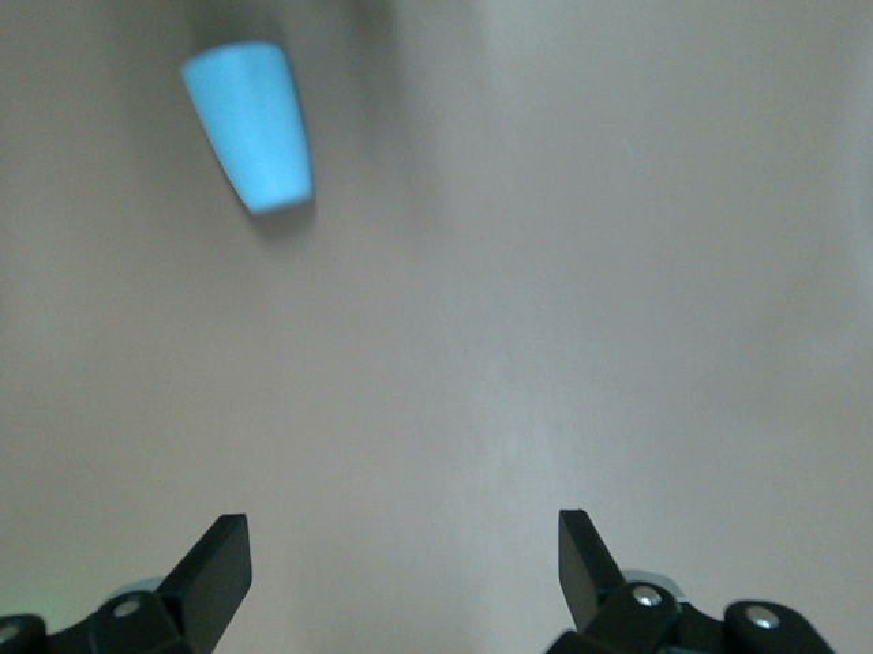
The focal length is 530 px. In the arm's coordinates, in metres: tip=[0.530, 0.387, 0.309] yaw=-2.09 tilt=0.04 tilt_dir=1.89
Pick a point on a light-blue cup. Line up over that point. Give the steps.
Light-blue cup: at (240, 87)
Where the gripper would land: (433, 345)
Gap right in the picture ≈ -0.133 m
Gap up in the picture ≈ 0.202 m
Picture right, in the arm's axes = (cos(yaw), sin(yaw)) = (cos(-2.09), sin(-2.09)) = (-0.496, -0.868)
Picture up, in the arm's axes = (-sin(yaw), cos(yaw)) = (0.868, -0.496)
Move = gap right × picture right + gap up × picture up = -0.133 × (-0.496, -0.868) + 0.202 × (0.868, -0.496) = (0.241, 0.015) m
New position = tip + move = (0.530, 0.387) + (0.241, 0.015) = (0.771, 0.402) m
Length of the move = √(0.241² + 0.015²) = 0.241 m
Lined up before the move (within 0.02 m)? 0.241 ≥ 0.02, so no
